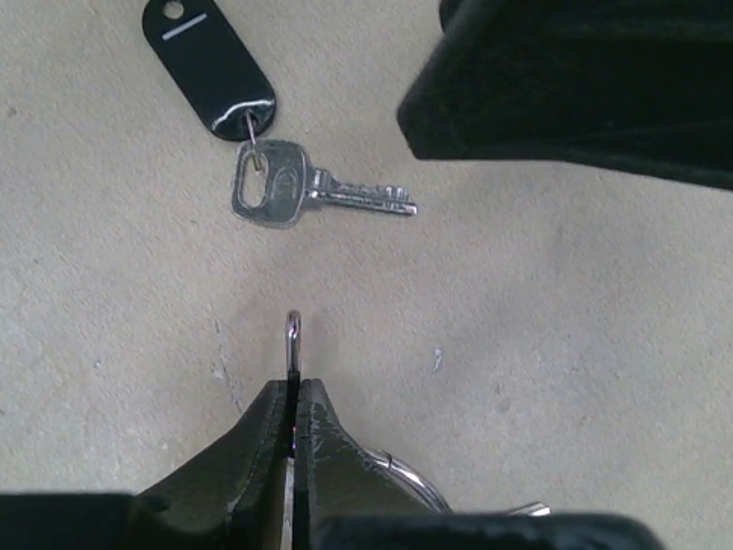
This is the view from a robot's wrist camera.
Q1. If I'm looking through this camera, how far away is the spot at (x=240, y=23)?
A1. 169 mm

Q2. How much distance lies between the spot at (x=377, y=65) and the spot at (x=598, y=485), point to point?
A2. 141 mm

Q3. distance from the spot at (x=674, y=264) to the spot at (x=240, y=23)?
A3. 151 mm

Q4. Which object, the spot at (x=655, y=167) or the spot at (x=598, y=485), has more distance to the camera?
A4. The spot at (x=598, y=485)

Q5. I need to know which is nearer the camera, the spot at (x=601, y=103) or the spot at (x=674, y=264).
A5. The spot at (x=601, y=103)

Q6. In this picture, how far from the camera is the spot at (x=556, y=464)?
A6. 176 mm

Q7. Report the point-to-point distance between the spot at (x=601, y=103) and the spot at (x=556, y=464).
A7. 120 mm

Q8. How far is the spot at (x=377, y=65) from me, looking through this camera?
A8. 176 mm

